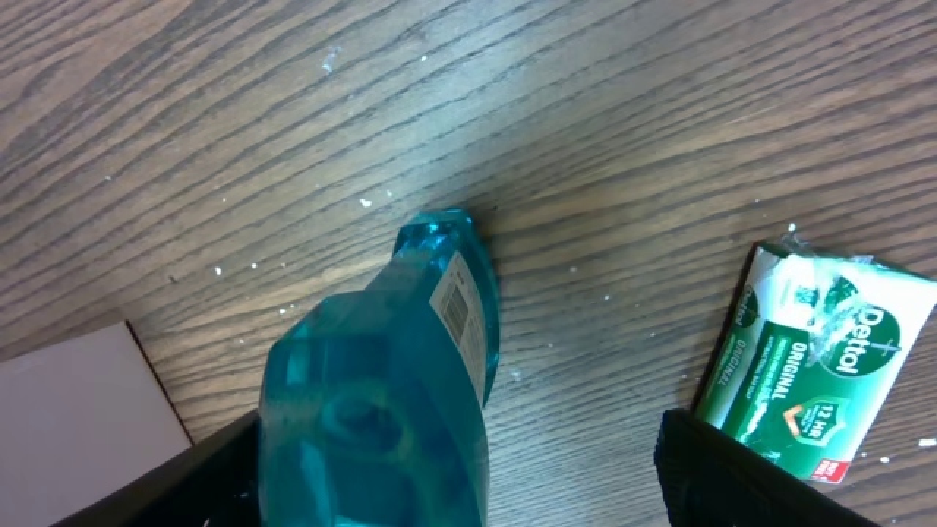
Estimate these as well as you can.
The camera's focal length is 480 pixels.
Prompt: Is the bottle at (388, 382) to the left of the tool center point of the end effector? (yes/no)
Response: Yes

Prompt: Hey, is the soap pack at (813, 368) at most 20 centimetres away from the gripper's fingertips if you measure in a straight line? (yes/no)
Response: Yes

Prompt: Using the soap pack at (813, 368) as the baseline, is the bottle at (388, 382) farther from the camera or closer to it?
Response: Closer

